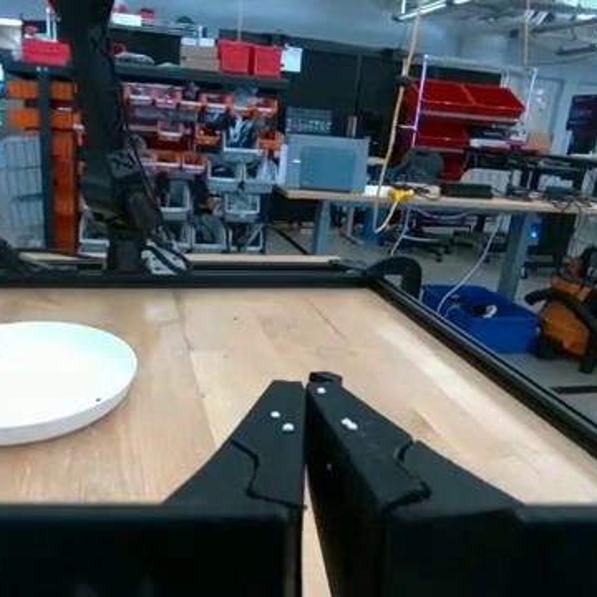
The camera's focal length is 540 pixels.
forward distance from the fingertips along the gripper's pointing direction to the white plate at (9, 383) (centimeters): 30.9
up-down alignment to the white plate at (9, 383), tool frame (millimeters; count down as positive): 174
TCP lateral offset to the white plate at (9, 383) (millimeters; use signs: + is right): -218
